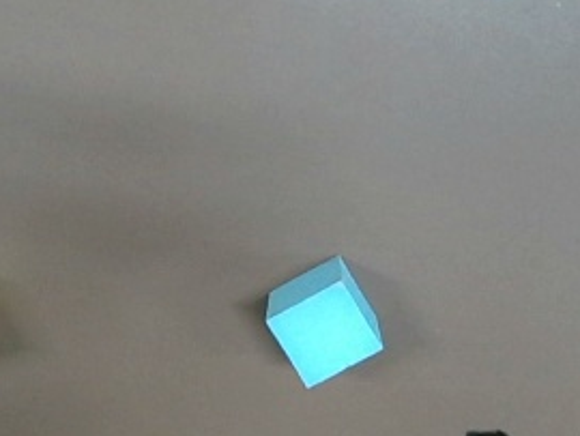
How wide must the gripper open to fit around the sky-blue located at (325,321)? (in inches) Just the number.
2.7

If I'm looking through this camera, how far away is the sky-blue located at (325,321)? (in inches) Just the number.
22.7

